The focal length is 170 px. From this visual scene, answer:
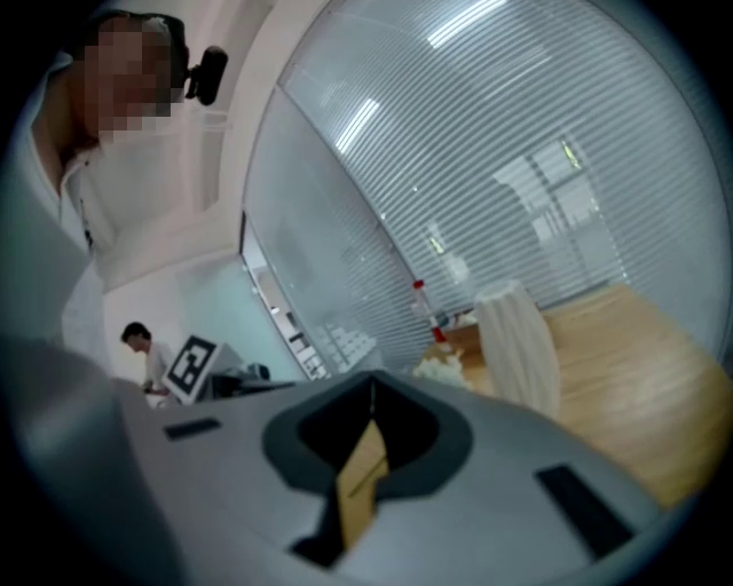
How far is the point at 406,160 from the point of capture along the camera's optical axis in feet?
1.49

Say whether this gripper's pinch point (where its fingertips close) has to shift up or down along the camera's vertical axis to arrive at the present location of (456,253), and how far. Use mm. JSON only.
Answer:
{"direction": "up", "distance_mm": 162}

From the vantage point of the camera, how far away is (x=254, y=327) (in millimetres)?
1877

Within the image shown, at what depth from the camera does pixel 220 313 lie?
171.6 centimetres

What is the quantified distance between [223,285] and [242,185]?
4.163 feet

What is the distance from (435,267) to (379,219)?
10.07 inches

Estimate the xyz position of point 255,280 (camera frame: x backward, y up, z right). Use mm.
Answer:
(-2046, 123, -1500)

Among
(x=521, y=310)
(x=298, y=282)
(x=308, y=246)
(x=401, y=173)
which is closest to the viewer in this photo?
(x=521, y=310)

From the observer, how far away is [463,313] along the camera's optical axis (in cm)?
49.7

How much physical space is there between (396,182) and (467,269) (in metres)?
0.35

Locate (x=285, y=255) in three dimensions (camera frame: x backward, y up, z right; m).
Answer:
(-1.107, 0.237, -0.574)

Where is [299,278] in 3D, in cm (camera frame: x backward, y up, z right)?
(-109.3, 7.7, -46.2)

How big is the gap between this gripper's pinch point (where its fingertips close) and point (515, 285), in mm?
148

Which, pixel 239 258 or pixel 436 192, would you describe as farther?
pixel 239 258

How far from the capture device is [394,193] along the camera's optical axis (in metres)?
0.52

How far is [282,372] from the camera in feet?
6.14

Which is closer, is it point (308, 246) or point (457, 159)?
point (457, 159)

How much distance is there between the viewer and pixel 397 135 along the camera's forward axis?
43.3 cm

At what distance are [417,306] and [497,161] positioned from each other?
0.50 meters

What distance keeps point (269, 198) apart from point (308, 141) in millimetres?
550

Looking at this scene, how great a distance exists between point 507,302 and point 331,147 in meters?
0.81

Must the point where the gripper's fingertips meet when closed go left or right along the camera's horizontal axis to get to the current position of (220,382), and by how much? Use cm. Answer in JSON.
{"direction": "left", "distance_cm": 11.2}

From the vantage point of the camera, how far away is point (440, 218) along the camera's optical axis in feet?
1.53

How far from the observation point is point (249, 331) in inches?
72.04

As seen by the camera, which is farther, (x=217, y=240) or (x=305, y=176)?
(x=217, y=240)

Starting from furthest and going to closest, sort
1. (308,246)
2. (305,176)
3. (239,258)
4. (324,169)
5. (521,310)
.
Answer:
1. (239,258)
2. (308,246)
3. (305,176)
4. (324,169)
5. (521,310)

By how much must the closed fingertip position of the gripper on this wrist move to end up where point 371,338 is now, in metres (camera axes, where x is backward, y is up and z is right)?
(-0.739, -0.187, 0.018)
